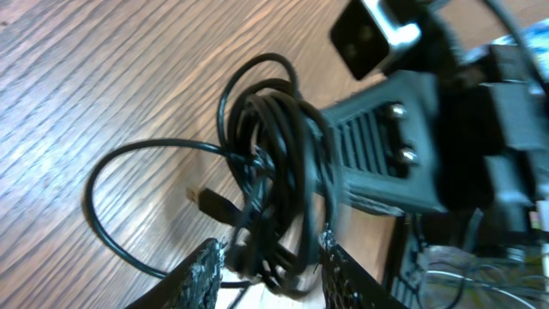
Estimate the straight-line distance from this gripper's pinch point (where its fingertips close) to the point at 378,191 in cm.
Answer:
5.4

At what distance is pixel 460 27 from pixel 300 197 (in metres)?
0.81

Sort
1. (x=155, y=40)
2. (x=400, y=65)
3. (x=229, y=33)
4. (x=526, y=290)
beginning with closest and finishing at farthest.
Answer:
(x=400, y=65)
(x=155, y=40)
(x=229, y=33)
(x=526, y=290)

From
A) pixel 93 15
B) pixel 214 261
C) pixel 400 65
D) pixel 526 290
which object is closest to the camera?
pixel 214 261

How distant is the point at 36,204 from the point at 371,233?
1.232 ft

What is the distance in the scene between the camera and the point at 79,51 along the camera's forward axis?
0.21 m

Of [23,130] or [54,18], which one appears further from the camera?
[54,18]

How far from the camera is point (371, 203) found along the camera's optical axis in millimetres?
134

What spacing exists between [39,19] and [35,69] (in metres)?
0.04

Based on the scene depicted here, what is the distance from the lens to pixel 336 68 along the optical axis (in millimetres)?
421

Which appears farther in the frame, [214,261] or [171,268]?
[171,268]

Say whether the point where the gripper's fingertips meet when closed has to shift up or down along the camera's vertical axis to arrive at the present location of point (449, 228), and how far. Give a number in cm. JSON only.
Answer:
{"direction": "down", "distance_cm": 6.7}

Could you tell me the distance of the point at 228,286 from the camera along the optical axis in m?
0.25

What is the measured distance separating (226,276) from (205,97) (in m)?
0.17

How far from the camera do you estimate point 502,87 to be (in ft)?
0.36

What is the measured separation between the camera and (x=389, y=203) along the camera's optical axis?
12.4 cm

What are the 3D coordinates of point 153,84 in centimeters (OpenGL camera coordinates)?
(-10.7, 6.2, -24.4)

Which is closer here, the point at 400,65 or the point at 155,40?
the point at 400,65

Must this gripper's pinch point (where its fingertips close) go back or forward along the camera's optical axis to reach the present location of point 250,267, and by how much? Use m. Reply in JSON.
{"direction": "forward", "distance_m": 0.021}

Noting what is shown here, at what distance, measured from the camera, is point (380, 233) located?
410 millimetres

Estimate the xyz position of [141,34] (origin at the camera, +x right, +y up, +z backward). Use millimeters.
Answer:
(-118, 107, -246)

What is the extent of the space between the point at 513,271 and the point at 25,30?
5.329 ft

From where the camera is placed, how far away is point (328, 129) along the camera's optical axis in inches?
4.42

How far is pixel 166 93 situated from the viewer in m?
0.25

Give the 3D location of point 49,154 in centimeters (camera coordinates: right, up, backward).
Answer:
(-15.6, 0.0, -19.0)

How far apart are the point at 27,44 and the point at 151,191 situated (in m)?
0.13

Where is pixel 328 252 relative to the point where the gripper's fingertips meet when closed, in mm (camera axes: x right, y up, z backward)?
(17, 4, 10)
